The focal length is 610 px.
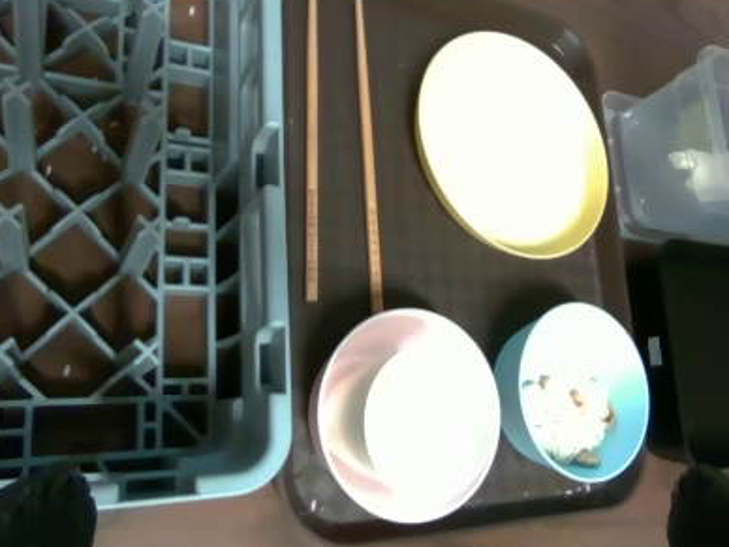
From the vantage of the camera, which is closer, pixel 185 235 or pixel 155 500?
pixel 155 500

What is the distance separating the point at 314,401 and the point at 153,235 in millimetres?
123

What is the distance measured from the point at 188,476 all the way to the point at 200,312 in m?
0.12

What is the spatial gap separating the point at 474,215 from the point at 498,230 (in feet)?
0.08

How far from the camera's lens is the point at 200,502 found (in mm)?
332

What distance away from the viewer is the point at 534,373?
1.446 ft

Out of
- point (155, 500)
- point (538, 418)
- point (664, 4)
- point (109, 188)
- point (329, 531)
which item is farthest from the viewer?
point (664, 4)

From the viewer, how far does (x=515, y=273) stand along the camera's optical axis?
466mm

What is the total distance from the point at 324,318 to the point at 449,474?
12.2 centimetres

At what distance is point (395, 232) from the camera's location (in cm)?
42.4

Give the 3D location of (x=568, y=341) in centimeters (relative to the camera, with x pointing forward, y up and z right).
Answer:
(44.8, -5.0, 15.0)

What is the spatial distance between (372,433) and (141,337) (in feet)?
0.47

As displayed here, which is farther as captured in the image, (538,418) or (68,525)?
(538,418)

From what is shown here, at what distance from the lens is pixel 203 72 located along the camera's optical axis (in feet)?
1.21

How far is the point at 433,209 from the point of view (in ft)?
1.45

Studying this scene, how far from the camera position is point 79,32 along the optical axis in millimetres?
340

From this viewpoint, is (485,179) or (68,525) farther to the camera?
(485,179)

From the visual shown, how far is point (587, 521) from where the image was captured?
1.474ft

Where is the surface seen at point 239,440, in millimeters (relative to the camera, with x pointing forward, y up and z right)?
(288, -79, -59)

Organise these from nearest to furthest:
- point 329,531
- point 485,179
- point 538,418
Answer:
point 329,531 → point 538,418 → point 485,179

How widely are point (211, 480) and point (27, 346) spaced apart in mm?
129

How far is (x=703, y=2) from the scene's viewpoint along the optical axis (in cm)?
68.1

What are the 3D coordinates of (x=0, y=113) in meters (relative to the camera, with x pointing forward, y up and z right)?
(0.322, 0.084, -0.191)
